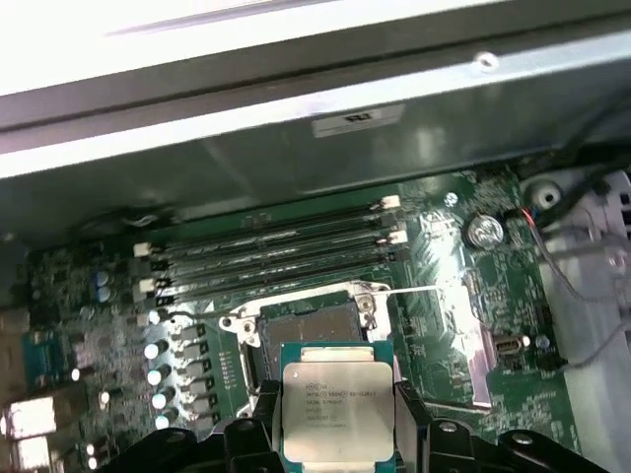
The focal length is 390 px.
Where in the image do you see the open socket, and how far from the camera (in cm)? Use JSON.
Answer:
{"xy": [308, 330], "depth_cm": 22.8}

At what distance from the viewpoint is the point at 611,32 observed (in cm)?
8.9

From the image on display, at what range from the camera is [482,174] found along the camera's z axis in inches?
9.37

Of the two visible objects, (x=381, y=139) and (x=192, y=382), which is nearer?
(x=381, y=139)

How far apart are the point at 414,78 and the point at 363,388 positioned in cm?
10.8

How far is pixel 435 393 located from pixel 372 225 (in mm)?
106

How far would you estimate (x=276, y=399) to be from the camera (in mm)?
133

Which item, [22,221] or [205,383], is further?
[205,383]

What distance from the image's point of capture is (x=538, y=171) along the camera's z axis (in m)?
0.254

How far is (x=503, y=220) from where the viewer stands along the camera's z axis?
236 millimetres

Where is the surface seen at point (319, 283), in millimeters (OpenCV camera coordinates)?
(2, 25, 231)

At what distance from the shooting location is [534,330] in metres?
0.231

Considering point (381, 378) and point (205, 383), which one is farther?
point (205, 383)

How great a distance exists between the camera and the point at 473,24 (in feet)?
0.287

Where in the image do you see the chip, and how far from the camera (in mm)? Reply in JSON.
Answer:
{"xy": [337, 389], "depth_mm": 146}

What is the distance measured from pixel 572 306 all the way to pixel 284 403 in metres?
0.202

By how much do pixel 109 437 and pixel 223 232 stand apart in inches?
5.35

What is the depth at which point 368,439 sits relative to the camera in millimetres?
144

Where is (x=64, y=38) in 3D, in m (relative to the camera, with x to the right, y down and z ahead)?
(-0.171, -0.138, 0.262)
